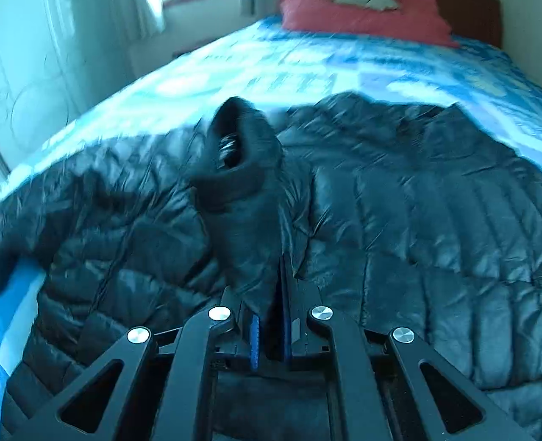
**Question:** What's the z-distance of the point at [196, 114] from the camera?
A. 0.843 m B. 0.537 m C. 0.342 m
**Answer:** C

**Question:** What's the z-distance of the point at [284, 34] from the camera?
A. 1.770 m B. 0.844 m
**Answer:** B

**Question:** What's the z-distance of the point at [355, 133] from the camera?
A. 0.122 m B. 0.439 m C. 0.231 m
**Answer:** C

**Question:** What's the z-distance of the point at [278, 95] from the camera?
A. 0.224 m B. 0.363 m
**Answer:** B

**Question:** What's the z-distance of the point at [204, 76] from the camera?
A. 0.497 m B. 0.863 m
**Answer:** A

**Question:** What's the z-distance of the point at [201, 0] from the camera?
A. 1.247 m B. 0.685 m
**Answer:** A

